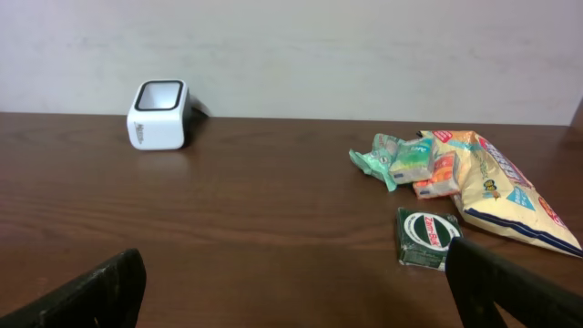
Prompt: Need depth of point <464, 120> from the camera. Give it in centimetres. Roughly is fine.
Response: 61

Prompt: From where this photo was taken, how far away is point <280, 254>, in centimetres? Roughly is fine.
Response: 31

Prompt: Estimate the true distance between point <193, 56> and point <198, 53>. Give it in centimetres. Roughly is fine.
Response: 1

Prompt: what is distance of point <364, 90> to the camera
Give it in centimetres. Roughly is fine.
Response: 58

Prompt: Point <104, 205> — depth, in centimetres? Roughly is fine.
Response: 38

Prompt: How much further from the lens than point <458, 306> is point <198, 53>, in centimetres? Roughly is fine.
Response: 47

